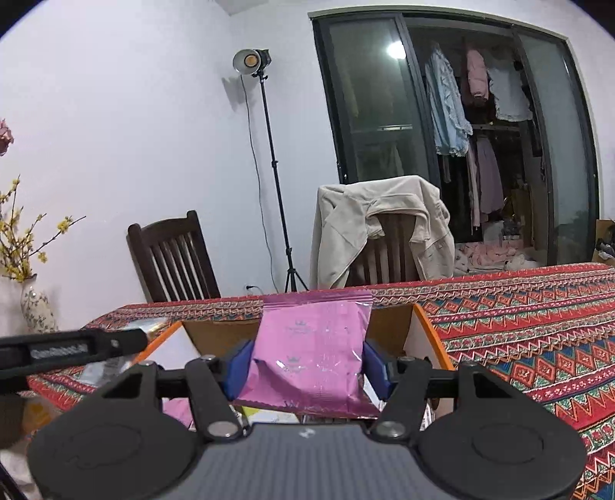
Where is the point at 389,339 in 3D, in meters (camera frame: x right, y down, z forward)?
(0.103, 0.078, 0.347)

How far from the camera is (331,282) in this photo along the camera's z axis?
3.630 feet

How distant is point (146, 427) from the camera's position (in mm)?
50

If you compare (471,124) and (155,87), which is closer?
(155,87)

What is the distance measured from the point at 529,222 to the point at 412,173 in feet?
7.72

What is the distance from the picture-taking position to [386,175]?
6.149 ft

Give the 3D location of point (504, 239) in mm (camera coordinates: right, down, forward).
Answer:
(2489, -492, 2987)

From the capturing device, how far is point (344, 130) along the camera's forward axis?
1726 mm

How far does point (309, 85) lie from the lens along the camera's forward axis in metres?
1.58

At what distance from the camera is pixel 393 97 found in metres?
1.65

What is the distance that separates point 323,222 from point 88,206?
2.792ft

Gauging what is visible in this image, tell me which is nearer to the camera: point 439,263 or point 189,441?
point 189,441

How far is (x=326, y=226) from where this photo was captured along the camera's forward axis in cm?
110.2

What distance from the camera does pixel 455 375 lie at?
8.3cm

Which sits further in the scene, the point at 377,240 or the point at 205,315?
the point at 377,240

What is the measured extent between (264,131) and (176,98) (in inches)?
27.54

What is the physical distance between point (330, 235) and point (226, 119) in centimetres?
101.1

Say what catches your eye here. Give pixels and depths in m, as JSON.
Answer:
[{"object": "pink snack packet", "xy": [313, 346], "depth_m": 0.131}]
